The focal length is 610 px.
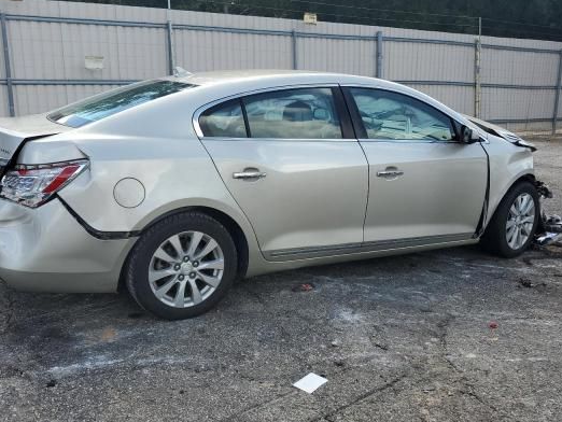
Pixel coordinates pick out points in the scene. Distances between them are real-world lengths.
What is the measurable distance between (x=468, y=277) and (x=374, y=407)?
7.32 ft

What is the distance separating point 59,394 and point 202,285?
1132 millimetres

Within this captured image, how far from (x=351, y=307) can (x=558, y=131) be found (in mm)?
19267

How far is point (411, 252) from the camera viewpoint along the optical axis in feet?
15.2

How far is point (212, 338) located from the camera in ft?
11.5

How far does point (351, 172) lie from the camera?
413cm

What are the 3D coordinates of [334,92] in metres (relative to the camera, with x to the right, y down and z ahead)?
(0.37, -0.83, 4.26)

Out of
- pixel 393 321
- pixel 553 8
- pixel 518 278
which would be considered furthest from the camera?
pixel 553 8

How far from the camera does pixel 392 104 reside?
14.7 feet

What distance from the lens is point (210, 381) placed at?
304 cm

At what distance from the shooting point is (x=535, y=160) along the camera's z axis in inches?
485

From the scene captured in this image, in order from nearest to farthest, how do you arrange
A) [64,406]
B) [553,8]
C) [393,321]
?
1. [64,406]
2. [393,321]
3. [553,8]

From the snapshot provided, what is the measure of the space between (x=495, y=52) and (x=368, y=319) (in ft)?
56.4

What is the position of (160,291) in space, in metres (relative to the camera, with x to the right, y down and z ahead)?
(-0.72, 0.48, 3.59)

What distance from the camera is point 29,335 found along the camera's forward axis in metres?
3.48

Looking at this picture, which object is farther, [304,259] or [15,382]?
[304,259]

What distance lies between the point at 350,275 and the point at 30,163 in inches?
98.1

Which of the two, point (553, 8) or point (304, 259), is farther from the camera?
point (553, 8)

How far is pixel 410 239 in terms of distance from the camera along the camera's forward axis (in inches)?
178

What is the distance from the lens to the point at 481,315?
4012 mm

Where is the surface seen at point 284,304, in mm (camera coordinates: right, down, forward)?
(25, 626, 4082)

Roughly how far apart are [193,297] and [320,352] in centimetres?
87

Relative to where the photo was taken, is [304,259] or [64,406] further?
[304,259]
